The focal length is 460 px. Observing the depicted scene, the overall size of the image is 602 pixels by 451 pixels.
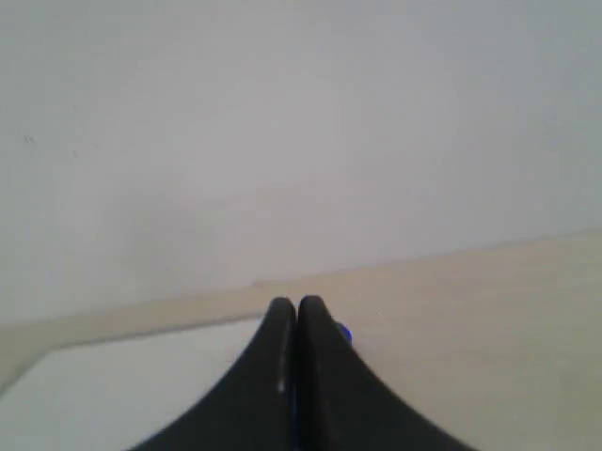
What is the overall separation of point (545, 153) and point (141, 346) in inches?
23.70

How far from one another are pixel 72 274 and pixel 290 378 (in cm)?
80.0

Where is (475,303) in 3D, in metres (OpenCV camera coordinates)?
(0.206, 0.113, 0.547)

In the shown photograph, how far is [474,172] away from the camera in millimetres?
638

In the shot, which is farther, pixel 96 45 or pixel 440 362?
pixel 96 45

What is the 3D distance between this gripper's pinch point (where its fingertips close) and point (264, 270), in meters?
0.621

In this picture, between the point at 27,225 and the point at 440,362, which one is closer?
the point at 440,362

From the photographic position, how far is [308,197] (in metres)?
0.681

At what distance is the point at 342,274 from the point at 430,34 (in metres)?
0.356

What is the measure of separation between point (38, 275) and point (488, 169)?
29.01 inches

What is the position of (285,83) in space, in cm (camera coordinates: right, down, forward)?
(-1.9, -16.6, 62.5)

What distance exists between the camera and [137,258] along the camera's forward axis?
29.77 inches

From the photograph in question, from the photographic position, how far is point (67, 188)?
72.4 cm

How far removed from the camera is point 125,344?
659 mm

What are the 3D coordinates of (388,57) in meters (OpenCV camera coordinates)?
(0.114, -0.191, 0.598)

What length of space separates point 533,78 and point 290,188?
0.348m

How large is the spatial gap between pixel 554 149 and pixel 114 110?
0.606 m

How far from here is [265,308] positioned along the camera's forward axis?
2.174 feet

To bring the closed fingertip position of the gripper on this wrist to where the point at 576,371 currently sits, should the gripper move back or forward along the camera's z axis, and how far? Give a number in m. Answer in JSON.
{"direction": "forward", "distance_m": 0.286}

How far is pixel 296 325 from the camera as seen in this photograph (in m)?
0.100

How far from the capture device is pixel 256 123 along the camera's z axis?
2.133 ft

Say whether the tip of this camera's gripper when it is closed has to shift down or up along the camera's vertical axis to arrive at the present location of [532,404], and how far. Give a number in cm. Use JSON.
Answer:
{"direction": "down", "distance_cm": 13.0}

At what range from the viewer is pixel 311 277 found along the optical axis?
28.53 inches

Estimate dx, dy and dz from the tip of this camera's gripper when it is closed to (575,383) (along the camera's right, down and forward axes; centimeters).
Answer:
(23.2, 11.7, 27.3)
